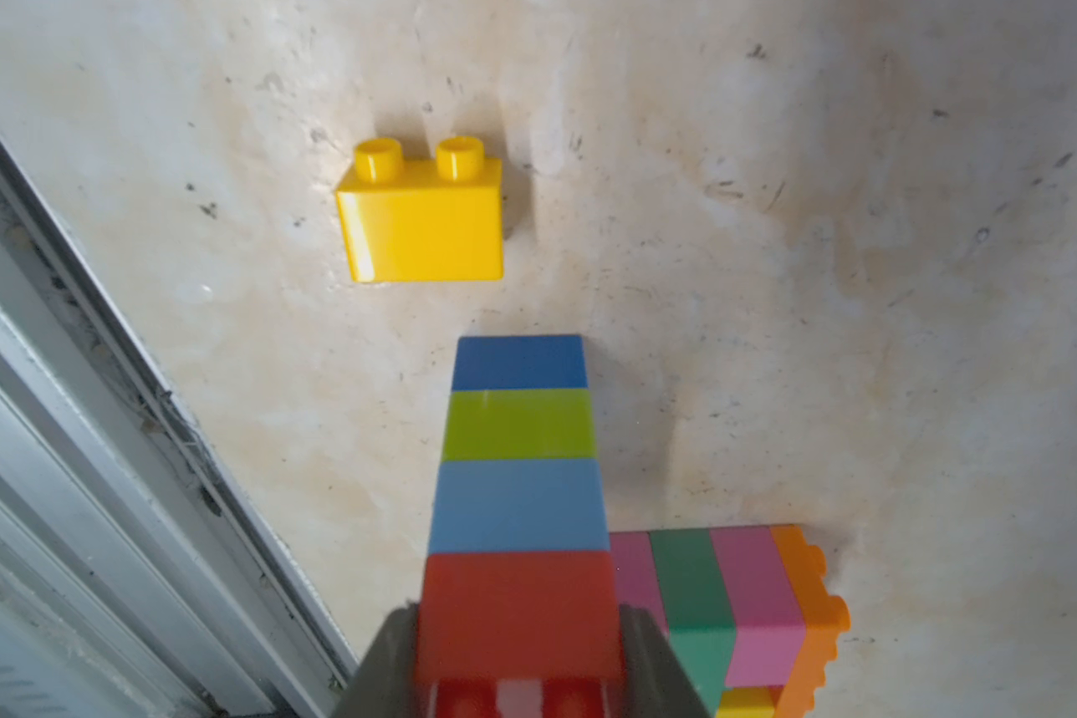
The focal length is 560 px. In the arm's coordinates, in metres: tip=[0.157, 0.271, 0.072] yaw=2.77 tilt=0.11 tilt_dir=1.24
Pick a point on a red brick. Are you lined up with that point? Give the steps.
Red brick: at (519, 603)
Spot straight below the gripper: (528, 622)
Offset right in the image ≈ -0.001 m
Offset up in the image ≈ 0.010 m
Image right, in the arm's axes = (cos(yaw), sin(yaw)) = (cos(2.77), sin(2.77)) = (-0.932, 0.363)
Image up, in the arm's axes = (-sin(yaw), cos(yaw)) = (-0.363, -0.932)
Move = offset right * image right + offset up * image up = -0.001 * (-0.932, 0.363) + 0.010 * (-0.363, -0.932) = (-0.003, -0.010) m
New position = tip + move = (0.157, 0.271) + (-0.003, -0.010) = (0.154, 0.261) m
Length of the move = sqrt((-0.003)^2 + (-0.010)^2) = 0.010 m
Lined up (within 0.02 m)? 0.010 < 0.02, so yes
